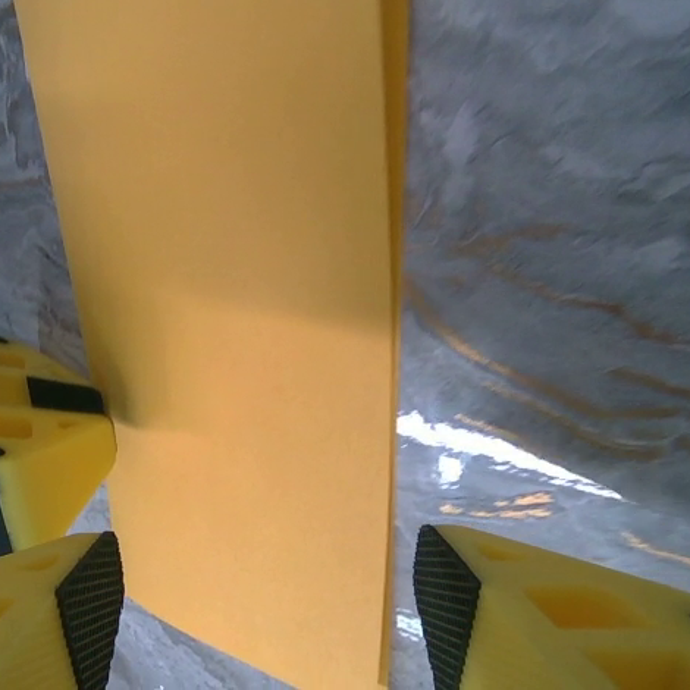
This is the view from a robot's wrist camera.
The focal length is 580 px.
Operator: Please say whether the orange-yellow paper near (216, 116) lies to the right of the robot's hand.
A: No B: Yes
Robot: A
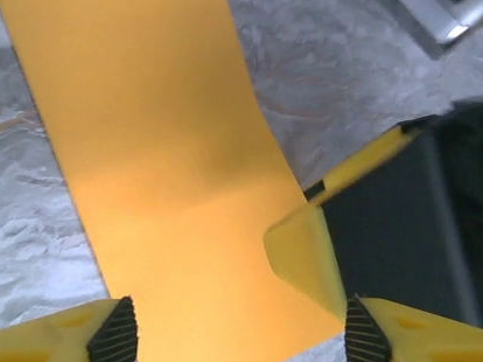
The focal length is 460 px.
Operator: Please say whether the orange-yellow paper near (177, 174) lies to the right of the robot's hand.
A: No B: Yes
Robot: A
